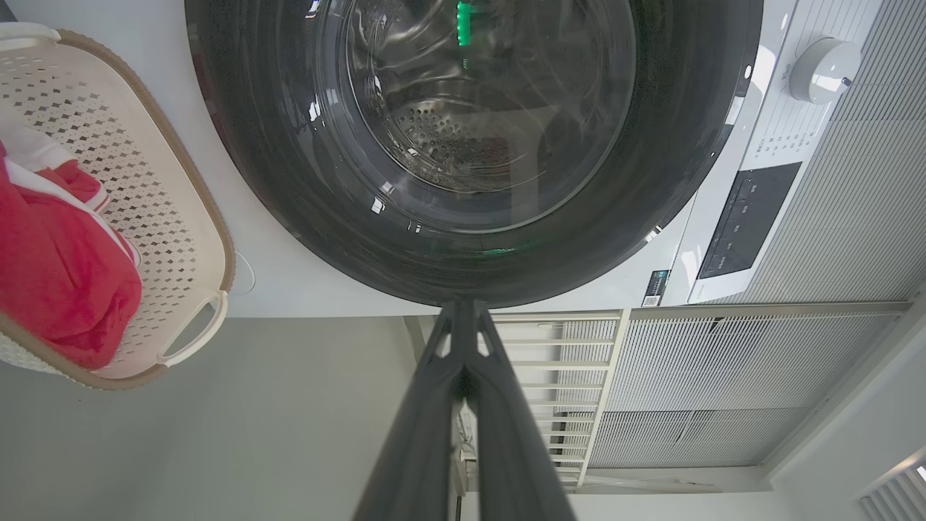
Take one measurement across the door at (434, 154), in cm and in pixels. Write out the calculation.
Actual size: about 49.9 cm
Edges: (229, 154), (721, 154)
Size in the image = 721 - 229 = 492 px
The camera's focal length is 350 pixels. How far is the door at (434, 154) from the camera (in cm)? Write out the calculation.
Distance from the camera = focal length * actual size / size in the image = 350 * 49.9 / 492 = 35.5 cm
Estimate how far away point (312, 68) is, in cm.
35.3
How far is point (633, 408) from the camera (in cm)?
213.2
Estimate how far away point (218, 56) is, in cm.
30.6
